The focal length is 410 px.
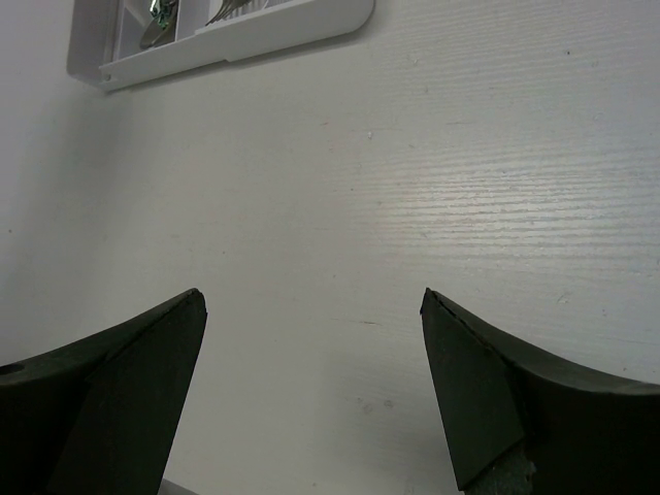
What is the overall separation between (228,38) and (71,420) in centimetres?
31.4

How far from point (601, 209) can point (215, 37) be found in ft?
0.96

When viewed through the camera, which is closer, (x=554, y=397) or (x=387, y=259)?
(x=554, y=397)

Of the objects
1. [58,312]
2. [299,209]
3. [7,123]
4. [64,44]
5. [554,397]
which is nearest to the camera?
[554,397]

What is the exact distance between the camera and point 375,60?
283 millimetres

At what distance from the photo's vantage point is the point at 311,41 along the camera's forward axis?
0.31m

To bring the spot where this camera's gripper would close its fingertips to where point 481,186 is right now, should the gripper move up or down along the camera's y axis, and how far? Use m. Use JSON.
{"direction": "up", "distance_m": 0.057}

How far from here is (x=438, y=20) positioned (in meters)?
0.26

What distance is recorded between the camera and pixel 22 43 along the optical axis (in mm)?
536

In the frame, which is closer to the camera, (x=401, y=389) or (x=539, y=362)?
(x=539, y=362)

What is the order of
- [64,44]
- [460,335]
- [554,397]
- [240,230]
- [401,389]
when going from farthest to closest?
[64,44]
[240,230]
[401,389]
[460,335]
[554,397]

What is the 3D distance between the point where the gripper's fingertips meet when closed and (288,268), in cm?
15.5

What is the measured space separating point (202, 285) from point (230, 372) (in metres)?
0.08

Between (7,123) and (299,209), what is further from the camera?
(7,123)

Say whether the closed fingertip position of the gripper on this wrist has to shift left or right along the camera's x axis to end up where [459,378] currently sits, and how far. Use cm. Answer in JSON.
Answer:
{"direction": "right", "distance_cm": 4.1}

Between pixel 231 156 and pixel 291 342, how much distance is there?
163 millimetres

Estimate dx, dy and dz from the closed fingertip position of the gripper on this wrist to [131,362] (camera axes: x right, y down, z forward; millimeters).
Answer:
(-40, 9, -56)

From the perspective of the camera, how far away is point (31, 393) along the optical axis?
0.06 meters

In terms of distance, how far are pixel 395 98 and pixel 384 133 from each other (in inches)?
0.98

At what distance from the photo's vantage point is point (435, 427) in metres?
0.24

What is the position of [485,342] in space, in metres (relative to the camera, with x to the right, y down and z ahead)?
(0.036, 0.021, 0.093)

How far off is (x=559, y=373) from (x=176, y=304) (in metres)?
0.10

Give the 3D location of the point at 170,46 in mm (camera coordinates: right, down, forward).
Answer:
(-133, -173, 334)

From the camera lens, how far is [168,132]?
381 mm

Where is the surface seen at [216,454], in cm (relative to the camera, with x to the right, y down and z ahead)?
(-9.0, 15.9, 31.7)

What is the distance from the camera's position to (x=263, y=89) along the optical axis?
0.33m

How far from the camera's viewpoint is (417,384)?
0.25 m
